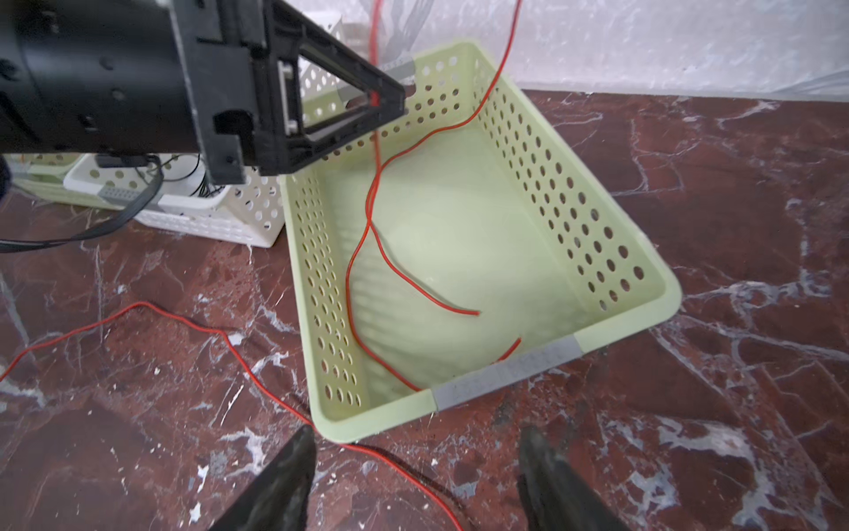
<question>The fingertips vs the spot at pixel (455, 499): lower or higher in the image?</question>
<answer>higher</answer>
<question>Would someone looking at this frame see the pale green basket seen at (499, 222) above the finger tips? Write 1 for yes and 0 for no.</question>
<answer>1</answer>
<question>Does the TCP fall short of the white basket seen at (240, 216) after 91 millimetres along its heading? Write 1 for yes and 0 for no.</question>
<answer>1</answer>
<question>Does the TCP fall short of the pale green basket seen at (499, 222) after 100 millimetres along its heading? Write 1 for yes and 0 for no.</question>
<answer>1</answer>
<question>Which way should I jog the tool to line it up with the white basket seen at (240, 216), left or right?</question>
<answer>left</answer>
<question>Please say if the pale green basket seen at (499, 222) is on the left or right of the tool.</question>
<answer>right</answer>
